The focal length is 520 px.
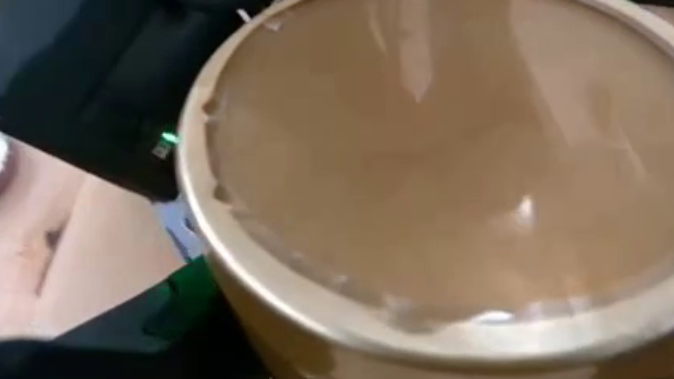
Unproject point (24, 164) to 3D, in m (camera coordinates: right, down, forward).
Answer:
(-0.151, -0.013, 0.267)

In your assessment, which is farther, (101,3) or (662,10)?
(662,10)

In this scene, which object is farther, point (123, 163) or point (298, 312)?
point (123, 163)

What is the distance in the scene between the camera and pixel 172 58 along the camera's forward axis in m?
0.14

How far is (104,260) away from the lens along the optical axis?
0.805 ft

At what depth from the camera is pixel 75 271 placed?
0.797 feet

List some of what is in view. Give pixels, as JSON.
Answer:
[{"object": "tan-lidded jar", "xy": [458, 155]}]

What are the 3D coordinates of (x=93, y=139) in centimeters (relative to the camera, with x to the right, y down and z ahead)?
(-6.3, -1.3, 14.0)

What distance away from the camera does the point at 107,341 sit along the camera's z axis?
61 mm

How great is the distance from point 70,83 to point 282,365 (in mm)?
100

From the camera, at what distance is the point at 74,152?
0.459ft

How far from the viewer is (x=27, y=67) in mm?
128

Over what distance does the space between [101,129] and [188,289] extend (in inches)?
3.28

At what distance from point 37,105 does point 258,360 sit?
90 mm

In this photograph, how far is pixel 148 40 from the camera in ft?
0.45

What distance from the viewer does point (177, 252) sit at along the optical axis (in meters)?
0.25

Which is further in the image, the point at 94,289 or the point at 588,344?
the point at 94,289

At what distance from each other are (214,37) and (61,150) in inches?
1.90
